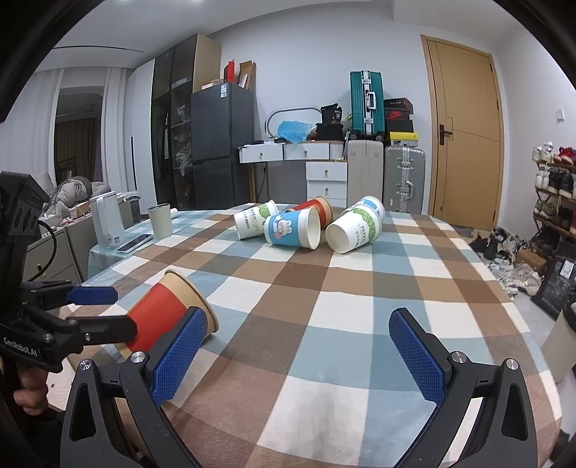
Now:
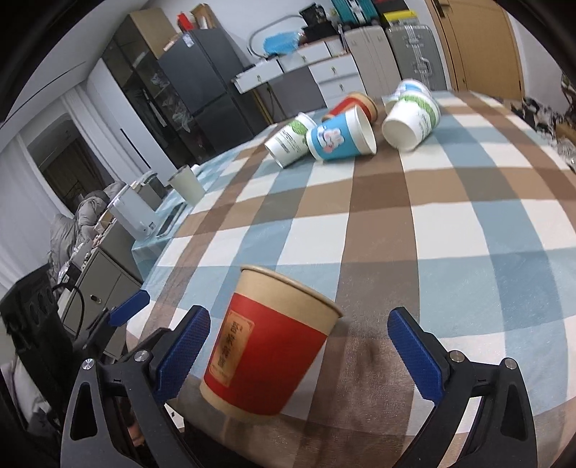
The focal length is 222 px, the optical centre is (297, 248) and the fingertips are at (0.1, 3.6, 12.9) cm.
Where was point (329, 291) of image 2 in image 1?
[233, 329]
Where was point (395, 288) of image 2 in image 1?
[282, 339]
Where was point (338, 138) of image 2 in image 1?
[288, 228]
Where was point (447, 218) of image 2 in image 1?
[346, 304]
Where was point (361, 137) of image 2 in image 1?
[305, 232]
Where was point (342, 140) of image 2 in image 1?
[290, 231]
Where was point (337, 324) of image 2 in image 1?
[227, 348]
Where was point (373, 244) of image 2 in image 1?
[278, 308]
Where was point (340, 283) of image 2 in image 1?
[242, 326]
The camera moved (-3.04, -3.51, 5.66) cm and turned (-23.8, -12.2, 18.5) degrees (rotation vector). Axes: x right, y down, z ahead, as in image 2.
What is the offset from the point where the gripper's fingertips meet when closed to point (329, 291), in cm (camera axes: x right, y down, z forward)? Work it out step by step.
Match in image 1: (233, 329)
Lens distortion: too large to triangulate
Depth: about 17.4 cm
Right of the camera = (x - centre x) * depth / focal length = (329 - 297) * 17.4 / 222 = 2.5 cm
Down from the camera = (y - centre y) * depth / focal length = (291 - 248) * 17.4 / 222 = 3.4 cm
From the fingertips = (right, down, depth) - fingertips = (2.5, 3.4, 17.4) - (0.1, 3.6, 12.9) = (2.4, -0.2, 4.5) cm
Between the fingers? no
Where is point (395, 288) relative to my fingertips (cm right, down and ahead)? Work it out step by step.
Match in image 1: (282, 339)
Lens distortion: too large to triangulate
Depth: about 15.1 cm
Right of the camera: about 7.3 cm
Down from the camera: about 2.9 cm
From the fingertips = (right, down, depth) - fingertips = (7.3, 2.9, 15.1) - (0.1, 3.6, 12.9) = (7.2, -0.7, 2.2) cm
Between the fingers? no
